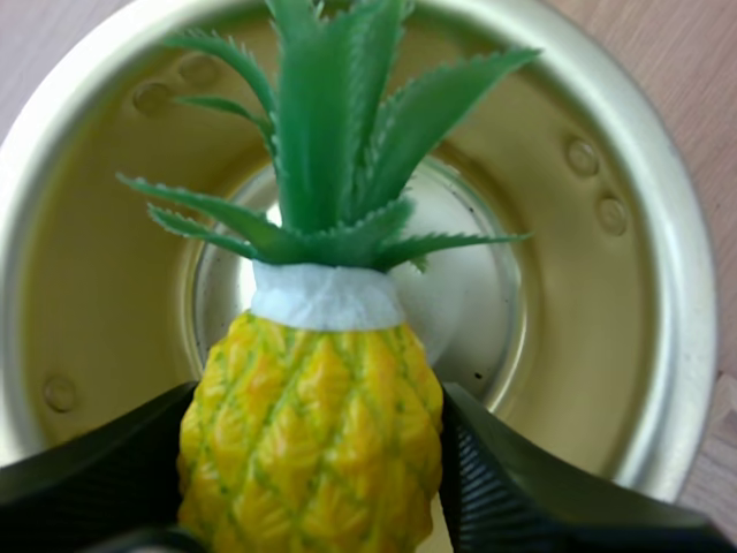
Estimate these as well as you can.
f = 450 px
**Would you say the spot at (562, 280) lies more than 0.3 m from where the camera is? (yes/no)**
no

**Tell me which of the spot at (217, 114) and the spot at (232, 424) sits nearer to the lens.**
the spot at (232, 424)

**quick q: the spot at (68, 221) farther from cam than the spot at (66, 531)? (yes/no)**
yes

**In this picture, how far from the camera is the spot at (145, 384)?**
0.138 m

**The spot at (217, 114) to the spot at (68, 221), how far?**
0.049 m

**How far from the spot at (145, 384) is the spot at (232, 424)?**
0.074 m

**Estimate depth: the spot at (241, 310).**
0.161 m

